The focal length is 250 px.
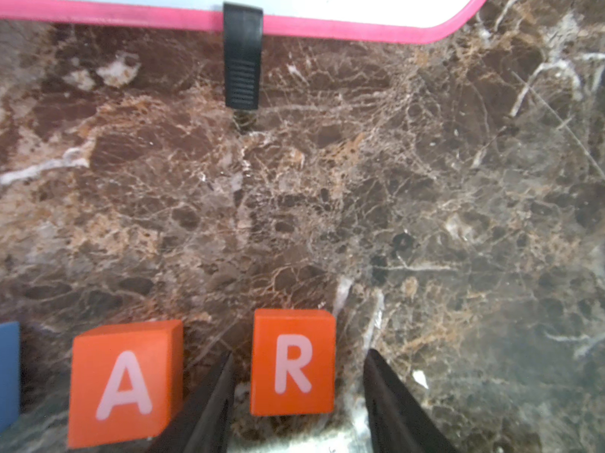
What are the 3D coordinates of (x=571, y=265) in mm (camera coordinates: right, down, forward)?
(139, 19, 135)

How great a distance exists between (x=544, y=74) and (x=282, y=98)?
15.5 centimetres

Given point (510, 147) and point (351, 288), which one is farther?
point (510, 147)

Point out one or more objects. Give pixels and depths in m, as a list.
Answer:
- block [124,382]: 0.080 m

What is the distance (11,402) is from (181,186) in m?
0.086

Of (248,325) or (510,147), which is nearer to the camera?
(248,325)

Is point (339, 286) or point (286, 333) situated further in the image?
point (339, 286)

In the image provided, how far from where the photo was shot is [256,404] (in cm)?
8.8

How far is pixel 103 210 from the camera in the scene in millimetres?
97

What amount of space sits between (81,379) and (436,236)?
14.4cm

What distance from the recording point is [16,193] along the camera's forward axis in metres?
0.092

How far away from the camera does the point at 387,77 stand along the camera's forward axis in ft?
0.419

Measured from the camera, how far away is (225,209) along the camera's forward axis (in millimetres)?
106

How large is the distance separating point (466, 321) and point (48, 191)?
7.18 inches

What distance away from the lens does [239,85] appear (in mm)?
93

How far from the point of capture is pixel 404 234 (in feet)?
0.393

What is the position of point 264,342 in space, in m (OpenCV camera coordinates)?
(-0.013, 0.038, 0.090)

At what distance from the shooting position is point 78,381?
0.078m
